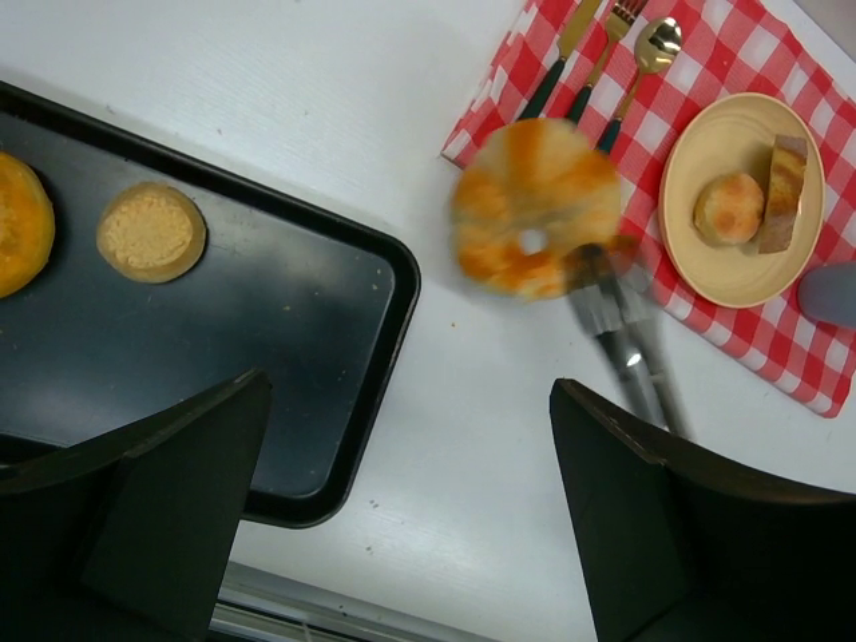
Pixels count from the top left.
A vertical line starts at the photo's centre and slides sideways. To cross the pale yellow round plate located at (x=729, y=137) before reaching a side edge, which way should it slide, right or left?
right

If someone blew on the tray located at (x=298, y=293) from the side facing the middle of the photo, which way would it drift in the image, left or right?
left

